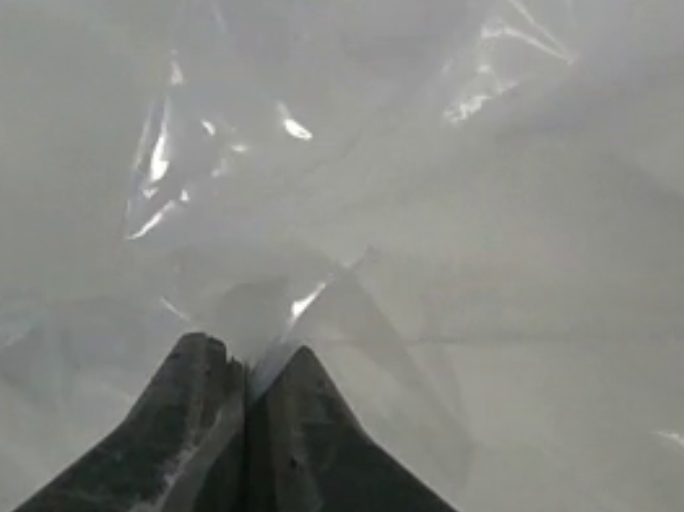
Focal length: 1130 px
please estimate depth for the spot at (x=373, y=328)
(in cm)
27.7 centimeters.
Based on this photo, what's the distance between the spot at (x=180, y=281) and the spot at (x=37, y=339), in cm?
5.2 centimeters.
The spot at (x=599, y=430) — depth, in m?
0.259 meters.
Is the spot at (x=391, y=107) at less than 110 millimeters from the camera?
No.
